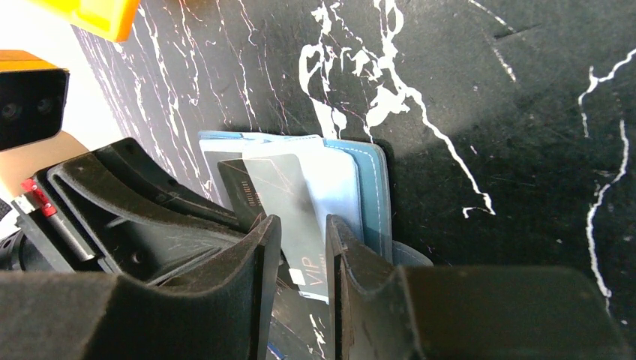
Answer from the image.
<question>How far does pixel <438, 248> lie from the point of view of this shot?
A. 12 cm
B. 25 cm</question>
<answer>A.</answer>
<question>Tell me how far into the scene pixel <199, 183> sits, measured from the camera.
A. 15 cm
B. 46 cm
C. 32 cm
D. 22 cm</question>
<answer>C.</answer>
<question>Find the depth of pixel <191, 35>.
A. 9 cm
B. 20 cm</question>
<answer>B.</answer>
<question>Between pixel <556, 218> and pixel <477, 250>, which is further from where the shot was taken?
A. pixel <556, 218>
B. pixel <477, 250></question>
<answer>B.</answer>
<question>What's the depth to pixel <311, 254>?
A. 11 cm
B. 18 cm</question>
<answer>B.</answer>
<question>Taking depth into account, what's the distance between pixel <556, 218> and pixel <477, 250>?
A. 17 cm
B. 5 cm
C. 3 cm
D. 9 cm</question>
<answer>C.</answer>
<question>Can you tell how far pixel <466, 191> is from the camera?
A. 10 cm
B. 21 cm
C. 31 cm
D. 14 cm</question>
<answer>A.</answer>
